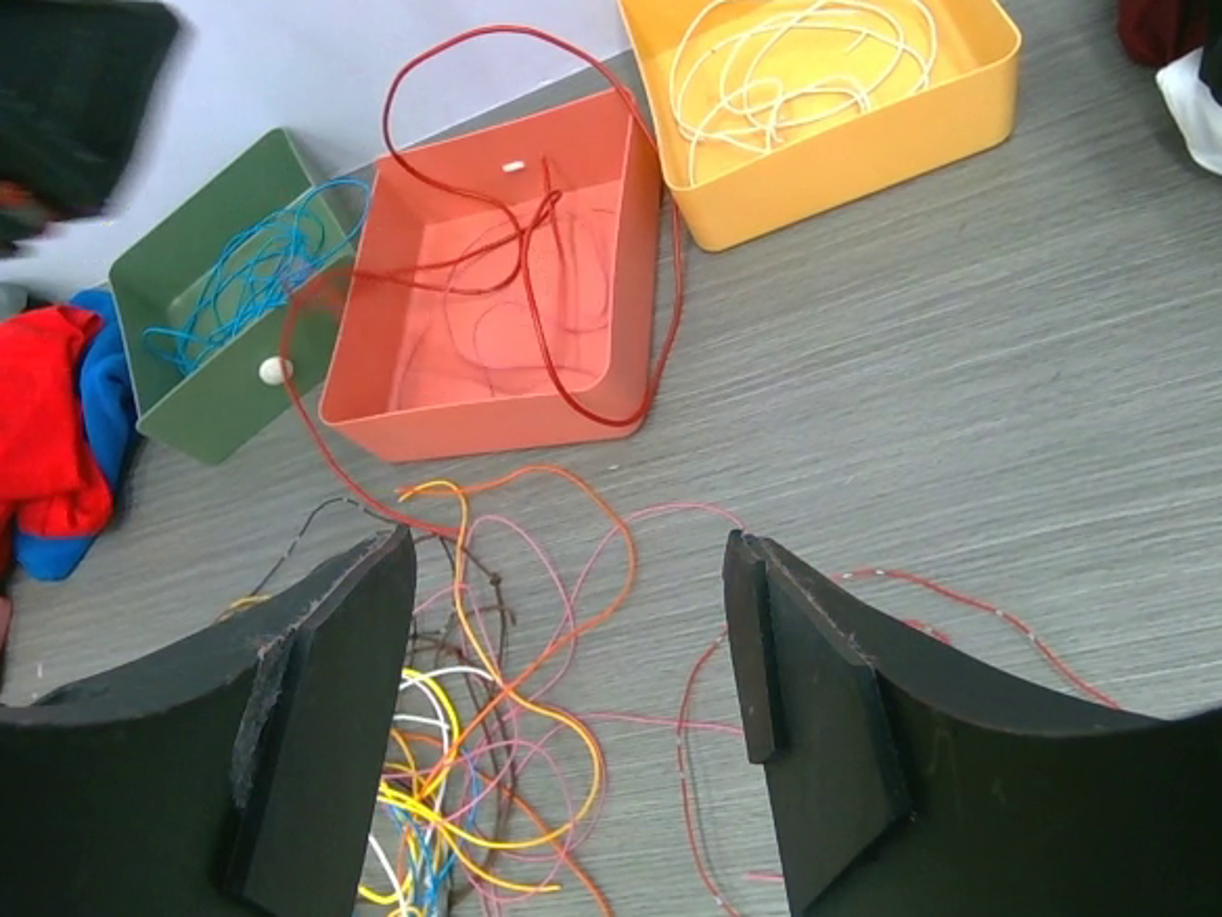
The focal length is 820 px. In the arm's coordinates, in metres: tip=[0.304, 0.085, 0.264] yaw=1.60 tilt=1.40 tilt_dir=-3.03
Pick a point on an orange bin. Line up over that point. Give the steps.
Orange bin: at (741, 193)
Going straight down, the gripper lands at: (823, 760)
Error right in the picture ~ 0.003 m
Error up in the picture ~ 0.280 m
Picture right, in the arm's axes = (cos(yaw), sin(yaw)) = (cos(1.60), sin(1.60)) = (-0.029, 1.000)
Picture up, in the arm's axes = (-sin(yaw), cos(yaw)) = (-1.000, -0.029)
Move = error right * picture right + error up * picture up = 0.003 * (-0.029, 1.000) + 0.280 * (-1.000, -0.029) = (-0.280, -0.005) m
Goal = tip + move = (0.304, 0.085) + (-0.280, -0.005) = (0.024, 0.080) m
Length of the move = sqrt((-0.280)**2 + (-0.005)**2) = 0.280 m
Already lined up (within 0.02 m)? 0.280 >= 0.02, so no
